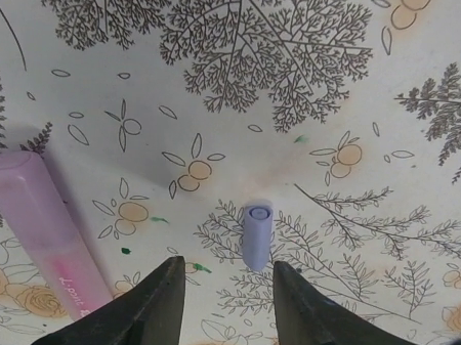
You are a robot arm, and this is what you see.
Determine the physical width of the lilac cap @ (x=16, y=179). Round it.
2 centimeters
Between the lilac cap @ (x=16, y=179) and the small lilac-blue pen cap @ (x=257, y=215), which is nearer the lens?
the lilac cap
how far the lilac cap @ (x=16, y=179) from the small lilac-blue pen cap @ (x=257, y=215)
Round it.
10 centimeters
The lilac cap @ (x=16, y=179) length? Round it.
4 centimeters
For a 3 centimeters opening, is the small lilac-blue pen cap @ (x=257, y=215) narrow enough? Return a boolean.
true
